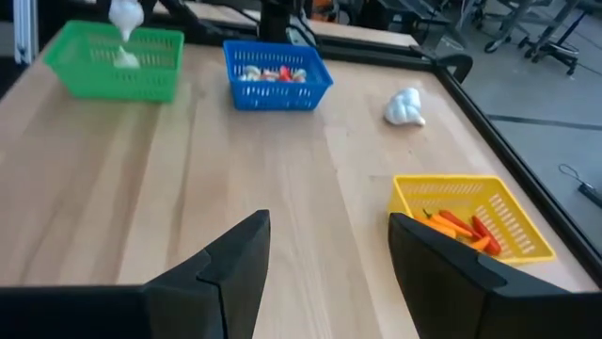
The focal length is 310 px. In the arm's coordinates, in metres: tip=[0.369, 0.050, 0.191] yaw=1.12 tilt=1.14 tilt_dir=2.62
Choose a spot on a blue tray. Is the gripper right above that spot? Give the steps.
Blue tray: pixel (258, 95)
Where the gripper would land: below the image
Offset right in the image ≈ -0.051 m
Offset up in the image ≈ 0.321 m
Image right, in the arm's axes = (cos(yaw), sin(yaw)) = (cos(1.12), sin(1.12)) = (0.436, 0.900)
Image up, in the arm's axes = (-sin(yaw), cos(yaw)) = (-0.900, 0.436)
Move = offset right × image right + offset up × image up = -0.051 × (0.436, 0.900) + 0.321 × (-0.900, 0.436) = (-0.311, 0.094) m
Goal = tip + move = (0.369, 0.050) + (-0.311, 0.094) = (0.058, 0.144) m
Length of the move = √((-0.311)² + 0.094²) = 0.325 m
Lined up (within 0.02 m)? 0.325 ≥ 0.02, so no
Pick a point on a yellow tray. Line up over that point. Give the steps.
Yellow tray: pixel (471, 196)
Where the gripper would land: below the image
Offset right in the image ≈ 0.236 m
Offset up in the image ≈ 0.187 m
Image right, in the arm's axes = (cos(yaw), sin(yaw)) = (cos(1.12), sin(1.12)) = (0.436, 0.900)
Image up, in the arm's axes = (-sin(yaw), cos(yaw)) = (-0.900, 0.436)
Move = offset right × image right + offset up × image up = 0.236 × (0.436, 0.900) + 0.187 × (-0.900, 0.436) = (-0.065, 0.294) m
Goal = tip + move = (0.369, 0.050) + (-0.065, 0.294) = (0.304, 0.344) m
Length of the move = √((-0.065)² + 0.294²) = 0.301 m
Lined up before the move (within 0.02 m)? 0.301 ≥ 0.02, so no
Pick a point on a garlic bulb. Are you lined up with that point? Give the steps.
Garlic bulb: pixel (402, 113)
Where the gripper would land: below the image
Offset right in the image ≈ 0.175 m
Offset up in the image ≈ 0.341 m
Image right, in the arm's axes = (cos(yaw), sin(yaw)) = (cos(1.12), sin(1.12)) = (0.436, 0.900)
Image up, in the arm's axes = (-sin(yaw), cos(yaw)) = (-0.900, 0.436)
Move = offset right × image right + offset up × image up = 0.175 × (0.436, 0.900) + 0.341 × (-0.900, 0.436) = (-0.231, 0.306) m
Goal = tip + move = (0.369, 0.050) + (-0.231, 0.306) = (0.138, 0.356) m
Length of the move = √((-0.231)² + 0.306²) = 0.383 m
Lined up (within 0.02 m)? 0.383 ≥ 0.02, so no
